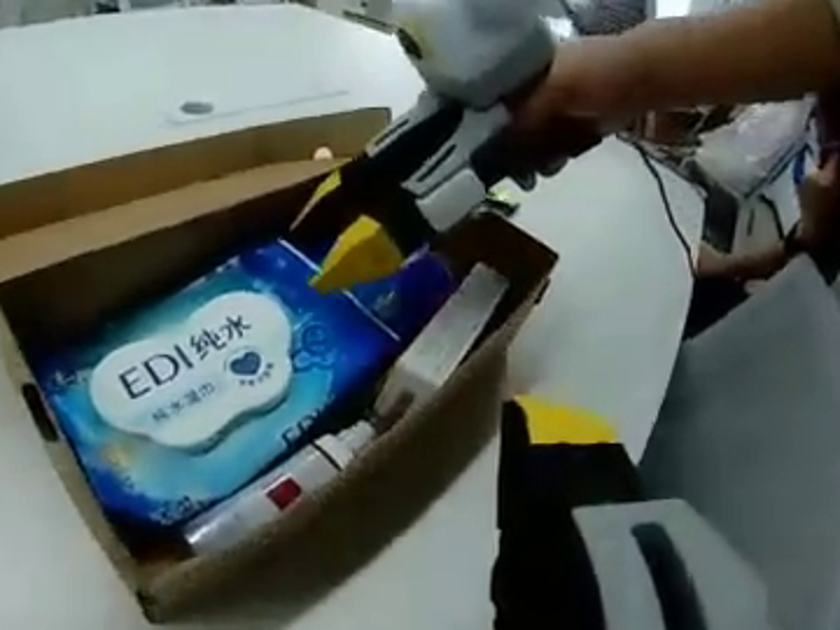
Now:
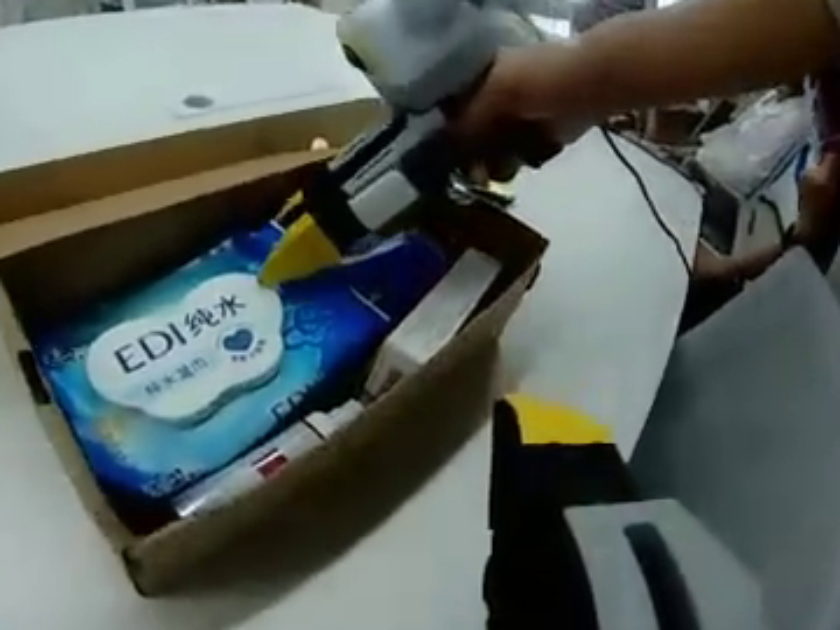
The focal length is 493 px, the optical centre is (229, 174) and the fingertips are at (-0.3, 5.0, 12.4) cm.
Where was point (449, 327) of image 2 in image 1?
[459, 347]
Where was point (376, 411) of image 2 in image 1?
[389, 439]
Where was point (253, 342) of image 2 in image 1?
[261, 365]
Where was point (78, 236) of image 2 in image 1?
[80, 258]
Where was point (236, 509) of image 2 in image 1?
[249, 542]
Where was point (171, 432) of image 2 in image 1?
[180, 459]
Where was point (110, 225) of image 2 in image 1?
[116, 245]
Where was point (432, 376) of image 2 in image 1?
[441, 399]
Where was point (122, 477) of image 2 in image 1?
[129, 504]
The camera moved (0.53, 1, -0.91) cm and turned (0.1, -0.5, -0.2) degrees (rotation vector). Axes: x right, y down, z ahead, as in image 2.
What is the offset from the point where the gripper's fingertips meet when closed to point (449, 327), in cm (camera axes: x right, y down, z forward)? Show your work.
Same point in image 1: (459, 347)
Lens distortion: too large to triangulate
Estimated depth ~ 23.2 cm
Right of the camera ~ 11.6 cm
Down from the camera ~ 8.1 cm
Offset = (right, down, depth) - fingertips = (11.6, 8.1, 23.2) - (-0.3, 5.0, 12.4) = (11.9, 3.1, 10.8) cm
Between the fingers? no
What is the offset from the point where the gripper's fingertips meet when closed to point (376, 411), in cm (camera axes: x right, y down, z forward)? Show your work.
Same point in image 1: (389, 439)
Lens distortion: too large to triangulate
Estimated depth ~ 17.7 cm
Right of the camera ~ 6.0 cm
Down from the camera ~ 9.6 cm
Offset = (right, down, depth) - fingertips = (6.0, 9.6, 17.7) - (-0.3, 5.0, 12.4) = (6.3, 4.6, 5.3) cm
Between the fingers? no
